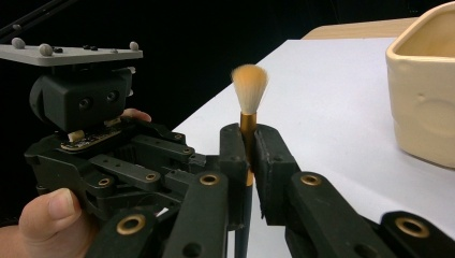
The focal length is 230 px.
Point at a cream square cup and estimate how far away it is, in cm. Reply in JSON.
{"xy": [421, 51], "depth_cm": 20.1}
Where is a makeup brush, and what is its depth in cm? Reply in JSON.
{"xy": [248, 75], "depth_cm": 9.5}
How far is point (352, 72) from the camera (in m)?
0.365
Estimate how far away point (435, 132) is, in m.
0.181
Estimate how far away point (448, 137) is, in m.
0.175
